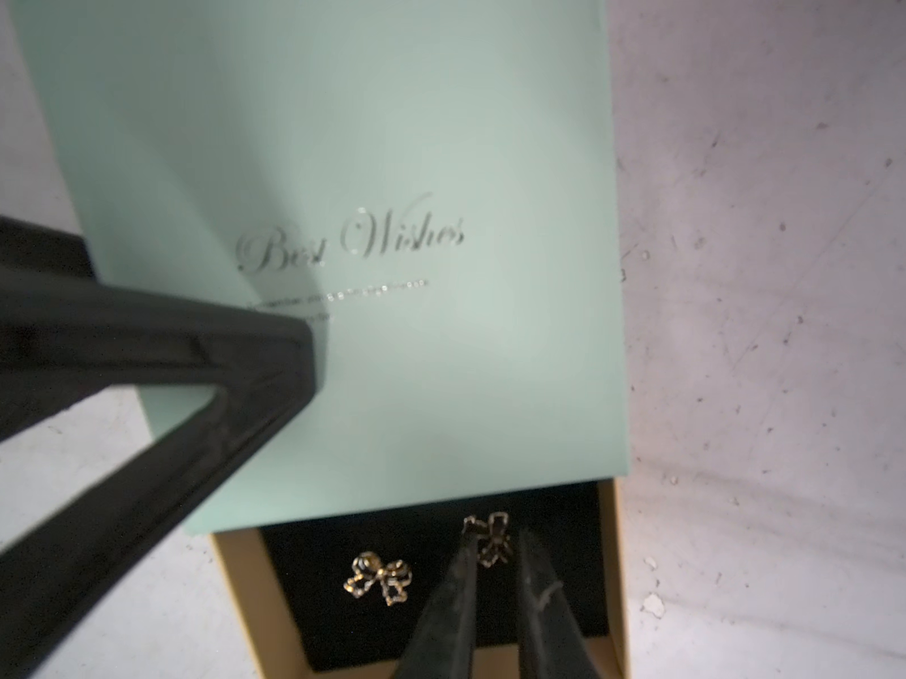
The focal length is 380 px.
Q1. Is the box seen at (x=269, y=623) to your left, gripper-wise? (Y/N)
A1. Y

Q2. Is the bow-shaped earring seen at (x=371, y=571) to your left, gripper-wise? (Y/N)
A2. Y

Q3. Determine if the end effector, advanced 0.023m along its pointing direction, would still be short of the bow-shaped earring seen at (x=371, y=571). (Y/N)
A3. N

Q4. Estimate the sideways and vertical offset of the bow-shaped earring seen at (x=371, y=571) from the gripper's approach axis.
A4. left: 0.039m, down: 0.020m

